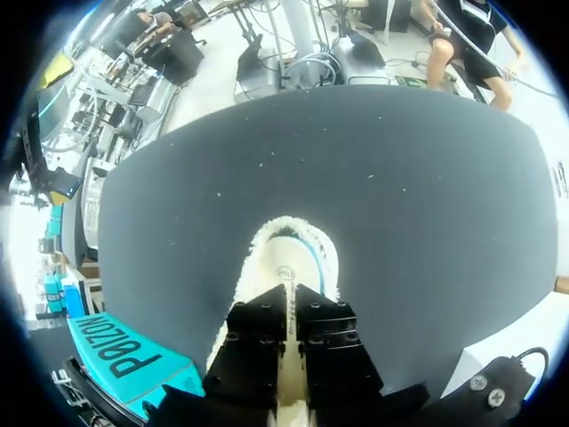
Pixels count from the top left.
A string stretched from pixel (409, 193) to pixel (199, 106) would measure 65 in.
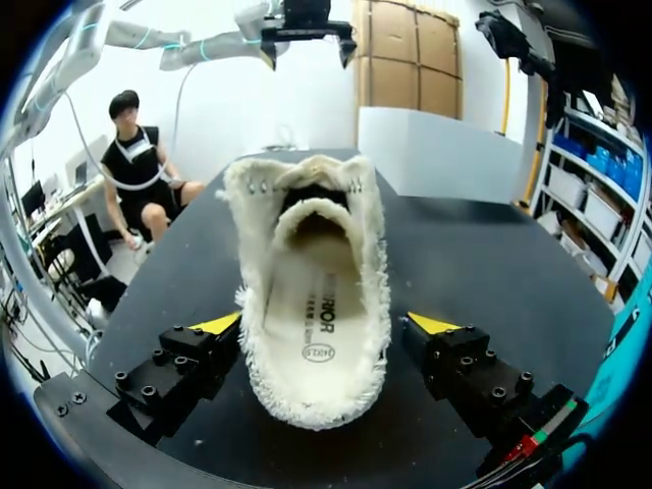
A string stretched from pixel (243, 110) to pixel (153, 217) would measure 37 in.
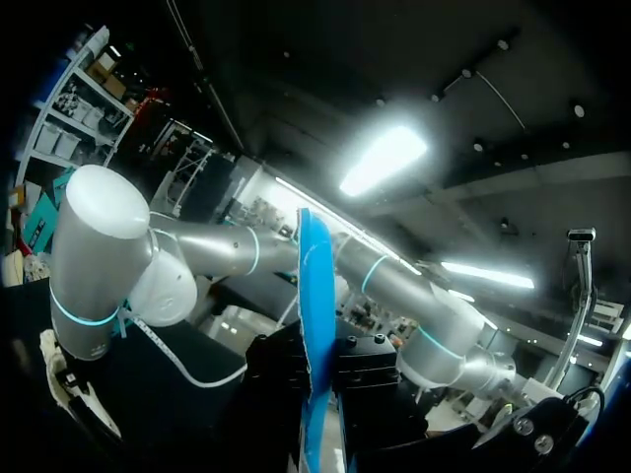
A string stretched from pixel (203, 170) to pixel (255, 177) would measure 182 in.
